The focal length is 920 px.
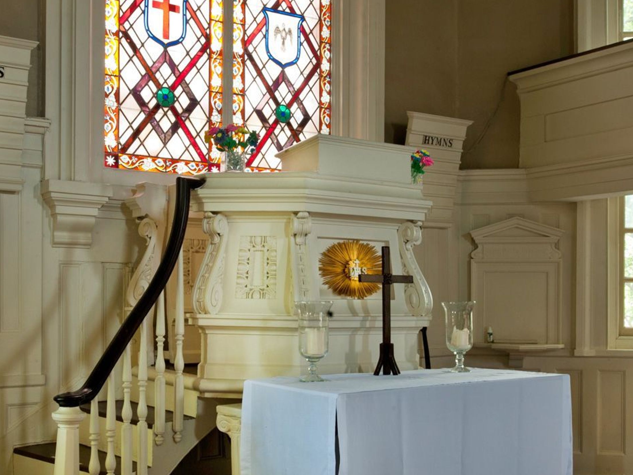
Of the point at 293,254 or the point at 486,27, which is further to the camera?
the point at 486,27

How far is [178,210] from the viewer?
154 inches

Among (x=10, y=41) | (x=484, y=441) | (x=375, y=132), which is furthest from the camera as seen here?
(x=375, y=132)

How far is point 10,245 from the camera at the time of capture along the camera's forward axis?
4516mm

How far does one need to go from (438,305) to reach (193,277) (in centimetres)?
191

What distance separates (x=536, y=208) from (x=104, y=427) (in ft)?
10.4

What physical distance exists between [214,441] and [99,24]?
236 centimetres

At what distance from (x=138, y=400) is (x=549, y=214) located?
10.1 ft

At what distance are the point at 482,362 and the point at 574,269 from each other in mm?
856

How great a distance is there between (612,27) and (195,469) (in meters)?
3.90

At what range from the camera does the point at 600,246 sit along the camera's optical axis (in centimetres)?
594

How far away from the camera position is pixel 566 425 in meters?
3.85

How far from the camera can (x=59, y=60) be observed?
4735 mm

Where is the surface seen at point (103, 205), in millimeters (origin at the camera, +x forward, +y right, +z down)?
(4805, -1113, -169)

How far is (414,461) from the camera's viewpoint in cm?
336

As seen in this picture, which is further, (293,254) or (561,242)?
(561,242)

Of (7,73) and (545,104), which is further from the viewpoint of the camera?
(545,104)

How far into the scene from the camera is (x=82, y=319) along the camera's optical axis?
474cm

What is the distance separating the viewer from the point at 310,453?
330 cm

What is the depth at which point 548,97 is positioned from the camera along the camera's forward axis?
19.4 feet

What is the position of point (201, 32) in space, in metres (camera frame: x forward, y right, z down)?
(5.43, -0.69, -1.22)

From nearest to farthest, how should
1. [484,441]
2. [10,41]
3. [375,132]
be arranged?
1. [484,441]
2. [10,41]
3. [375,132]

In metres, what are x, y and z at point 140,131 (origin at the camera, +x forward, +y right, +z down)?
(5.12, -0.98, -0.59)
